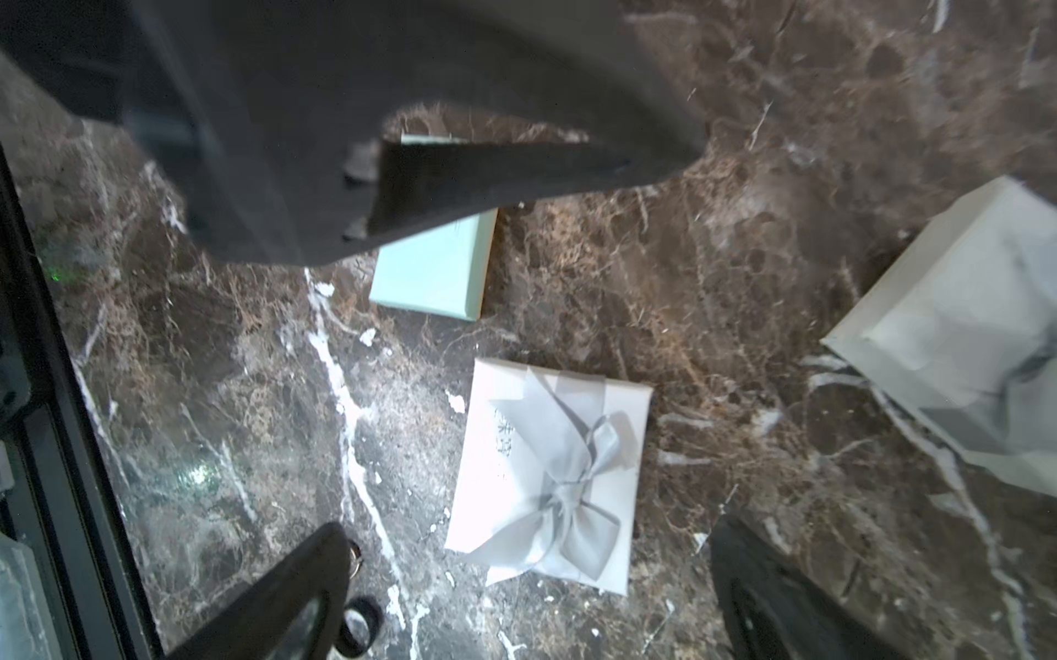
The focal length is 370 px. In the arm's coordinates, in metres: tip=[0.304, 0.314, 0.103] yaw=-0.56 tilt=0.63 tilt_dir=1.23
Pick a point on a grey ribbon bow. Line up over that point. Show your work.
Grey ribbon bow: at (550, 473)
Going straight down, the gripper lands at: (547, 488)
Offset right in the picture ≈ 0.001 m
Offset up in the picture ≈ 0.006 m
Picture right, in the arm's axes = (cos(yaw), sin(yaw)) = (cos(-0.56), sin(-0.56)) = (0.847, -0.531)
Picture up, in the arm's axes = (-sin(yaw), cos(yaw)) = (0.531, 0.847)
Move = offset right × picture right + offset up × picture up = 0.001 × (0.847, -0.531) + 0.006 × (0.531, 0.847) = (0.004, 0.005) m
New position = tip + move = (0.304, 0.314) + (0.004, 0.005) = (0.308, 0.319) m
Length of the move = √(0.004² + 0.005²) = 0.006 m
Lined up before the move (within 0.02 m)? 0.006 < 0.02, so yes
